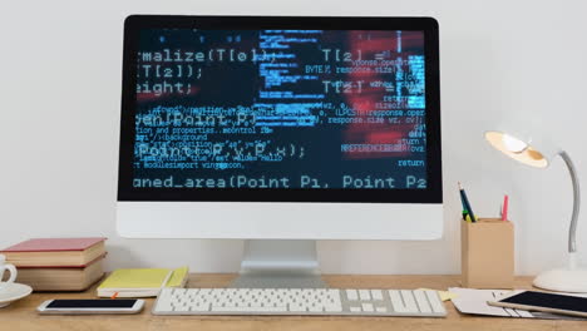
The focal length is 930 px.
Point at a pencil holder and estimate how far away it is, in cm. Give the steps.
Pixel: (487, 253)
Edges: (486, 218), (488, 287)
Span in pixels = √((488 - 486)² + (287 - 218)²) = 69 px
Actual span ≈ 11.0 cm
Distance = focal length · actual span / span in pixels = 930 · 11.0 / 69 = 148.3 cm
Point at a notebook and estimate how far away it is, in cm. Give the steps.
Pixel: (142, 281)
Edges: (98, 287), (187, 275)
Span in pixels = √((187 - 98)² + (287 - 275)²) = 90 px
Actual span ≈ 14.4 cm
Distance = focal length · actual span / span in pixels = 930 · 14.4 / 90 = 148.8 cm
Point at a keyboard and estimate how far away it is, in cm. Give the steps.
Pixel: (296, 301)
Edges: (156, 301), (442, 304)
Span in pixels = √((442 - 156)² + (304 - 301)²) = 286 px
Actual span ≈ 41.6 cm
Distance = focal length · actual span / span in pixels = 930 · 41.6 / 286 = 135.3 cm
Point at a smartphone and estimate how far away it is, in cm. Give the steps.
Pixel: (92, 306)
Edges: (37, 309), (143, 305)
Span in pixels = √((143 - 37)² + (309 - 305)²) = 106 px
Actual span ≈ 15.5 cm
Distance = focal length · actual span / span in pixels = 930 · 15.5 / 106 = 136.0 cm
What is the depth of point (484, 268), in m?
1.478
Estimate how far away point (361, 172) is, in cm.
146.4
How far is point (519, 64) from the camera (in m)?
1.663
